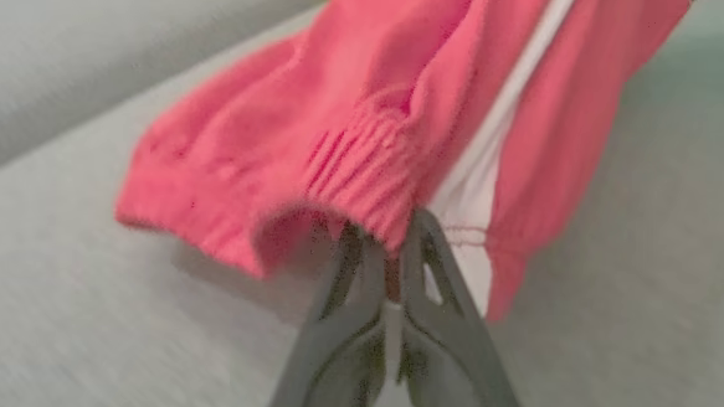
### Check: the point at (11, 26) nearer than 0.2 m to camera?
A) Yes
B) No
B

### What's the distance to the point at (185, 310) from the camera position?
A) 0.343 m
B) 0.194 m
B

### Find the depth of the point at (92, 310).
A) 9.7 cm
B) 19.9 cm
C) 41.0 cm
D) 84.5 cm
B

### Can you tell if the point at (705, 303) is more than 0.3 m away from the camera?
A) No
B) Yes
A

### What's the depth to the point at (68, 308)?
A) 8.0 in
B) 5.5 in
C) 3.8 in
A

